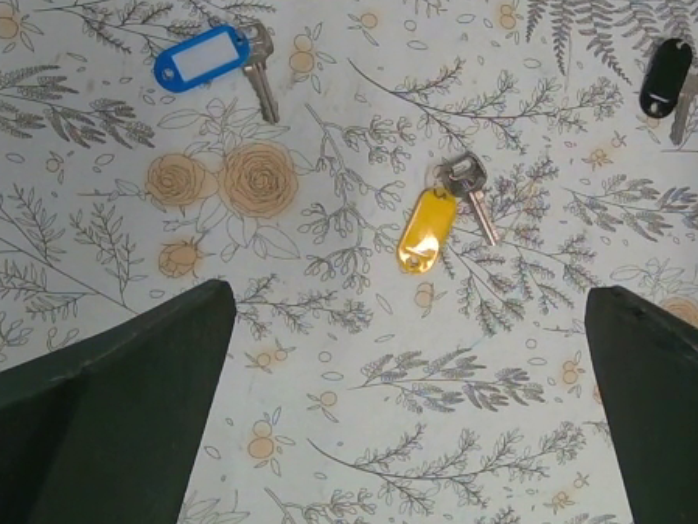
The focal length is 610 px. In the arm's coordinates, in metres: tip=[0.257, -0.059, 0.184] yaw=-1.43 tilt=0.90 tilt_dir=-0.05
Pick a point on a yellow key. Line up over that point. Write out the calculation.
Yellow key: at (426, 232)
Going straight down, the gripper lands at: (335, 256)
Gap right in the image: about 0.048 m
Gap up in the image: about 0.012 m
Image right, in the arm's axes = (cos(yaw), sin(yaw)) = (cos(-1.43), sin(-1.43)) = (0.140, -0.990)
Image up, in the arm's axes = (-sin(yaw), cos(yaw)) = (0.990, 0.140)
Move = gap right * image right + gap up * image up = 0.048 * (0.140, -0.990) + 0.012 * (0.990, 0.140) = (0.019, -0.046) m
New position = tip + move = (0.257, -0.059) + (0.019, -0.046) = (0.276, -0.105) m
Length of the move = sqrt(0.019^2 + (-0.046)^2) = 0.050 m
Lined up to begin with (within 0.02 m)? 0.050 >= 0.02, so no
